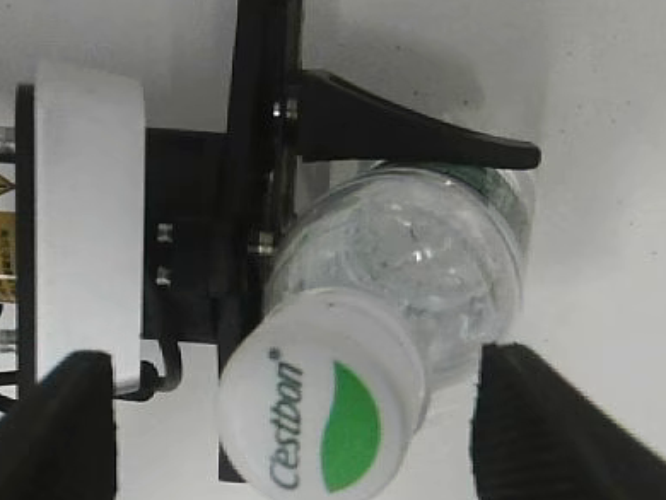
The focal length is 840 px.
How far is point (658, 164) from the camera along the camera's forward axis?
0.304 m

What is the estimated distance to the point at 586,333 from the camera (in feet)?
1.058

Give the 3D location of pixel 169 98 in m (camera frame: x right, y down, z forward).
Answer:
(-0.068, -0.063, 0.346)

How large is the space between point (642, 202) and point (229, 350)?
158 millimetres

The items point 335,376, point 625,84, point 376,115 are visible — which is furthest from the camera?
point 625,84

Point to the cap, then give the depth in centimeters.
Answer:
(328, 401), 14.1 centimeters

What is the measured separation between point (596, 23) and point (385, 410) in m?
0.210

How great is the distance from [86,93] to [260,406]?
0.282 ft

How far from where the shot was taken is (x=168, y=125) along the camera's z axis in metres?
0.348

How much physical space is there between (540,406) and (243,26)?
19.2cm

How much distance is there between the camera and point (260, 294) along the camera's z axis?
27.0cm

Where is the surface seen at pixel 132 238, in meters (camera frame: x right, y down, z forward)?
(-0.046, -0.003, 0.191)

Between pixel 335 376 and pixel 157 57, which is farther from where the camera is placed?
pixel 157 57

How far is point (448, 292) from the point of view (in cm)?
19.5

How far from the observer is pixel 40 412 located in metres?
0.096

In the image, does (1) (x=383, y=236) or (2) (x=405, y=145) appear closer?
(1) (x=383, y=236)

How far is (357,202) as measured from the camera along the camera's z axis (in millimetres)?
208

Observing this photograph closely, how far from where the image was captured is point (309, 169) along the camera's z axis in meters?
0.334
